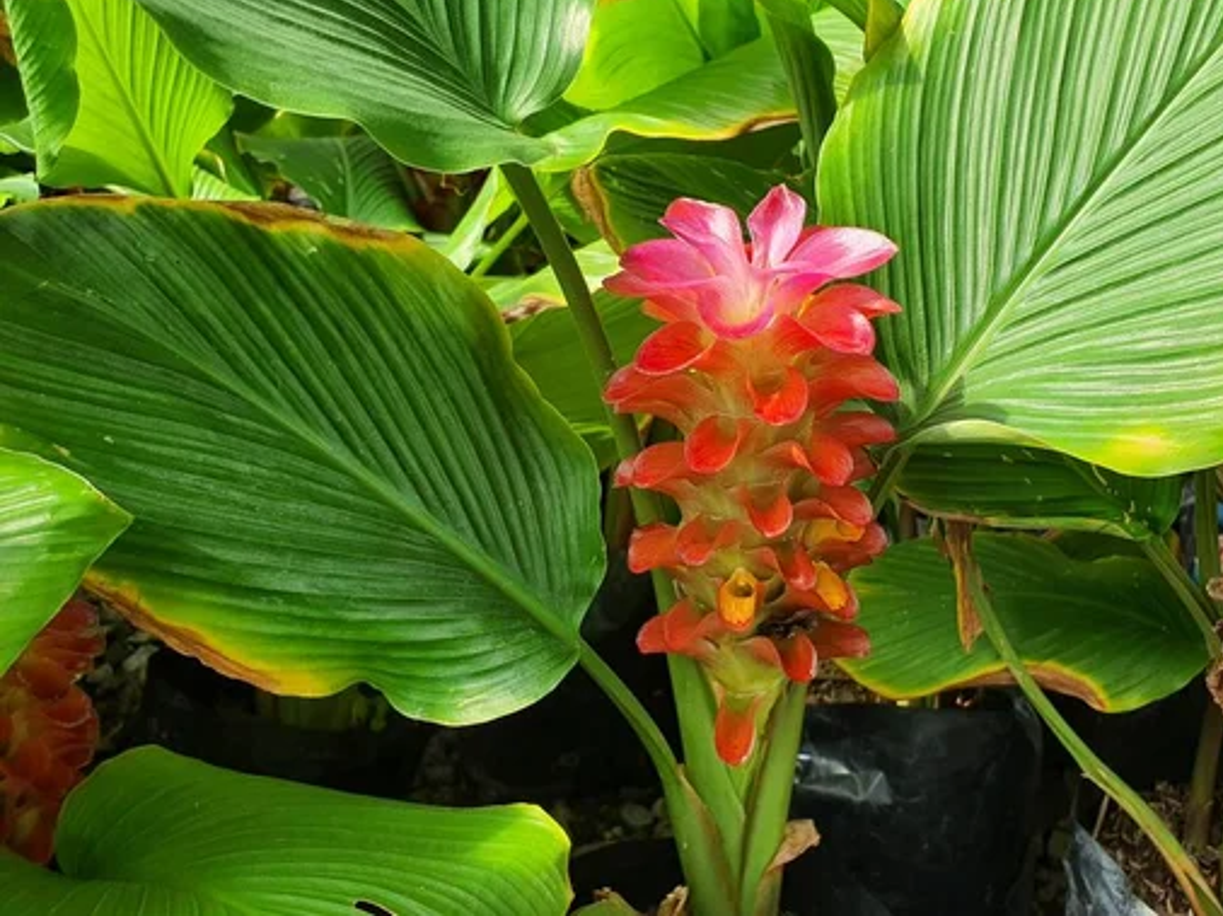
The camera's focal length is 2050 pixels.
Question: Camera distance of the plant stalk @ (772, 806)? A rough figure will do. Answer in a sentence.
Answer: The camera depth at the plant stalk @ (772, 806) is 71cm.

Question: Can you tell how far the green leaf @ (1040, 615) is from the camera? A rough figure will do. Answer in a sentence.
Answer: The camera depth at the green leaf @ (1040, 615) is 77cm.

